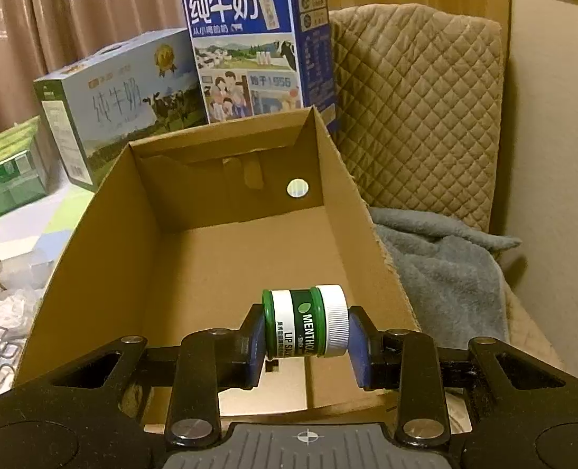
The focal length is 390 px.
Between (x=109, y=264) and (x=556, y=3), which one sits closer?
(x=109, y=264)

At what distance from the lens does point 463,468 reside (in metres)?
0.047

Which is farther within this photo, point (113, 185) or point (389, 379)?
point (113, 185)

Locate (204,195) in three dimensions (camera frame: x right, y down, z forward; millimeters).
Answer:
(-96, -43, 443)

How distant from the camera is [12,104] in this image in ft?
4.421

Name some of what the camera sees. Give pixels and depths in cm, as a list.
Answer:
- open cardboard box [96,236]: 30.2 cm

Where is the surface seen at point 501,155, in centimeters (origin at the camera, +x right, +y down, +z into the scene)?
(49.7, -18.4, 82.1)

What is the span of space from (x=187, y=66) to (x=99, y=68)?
0.186 m

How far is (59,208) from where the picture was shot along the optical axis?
1.867ft

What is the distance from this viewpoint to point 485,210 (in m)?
0.784

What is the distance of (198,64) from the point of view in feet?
2.017

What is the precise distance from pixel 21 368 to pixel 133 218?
23.7cm

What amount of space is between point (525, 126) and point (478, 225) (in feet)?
0.796

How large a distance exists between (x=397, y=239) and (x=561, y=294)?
379 mm

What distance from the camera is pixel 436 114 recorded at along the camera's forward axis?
0.682 metres

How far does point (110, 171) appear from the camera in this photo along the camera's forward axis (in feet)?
1.141

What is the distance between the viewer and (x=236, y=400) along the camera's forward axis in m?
0.278
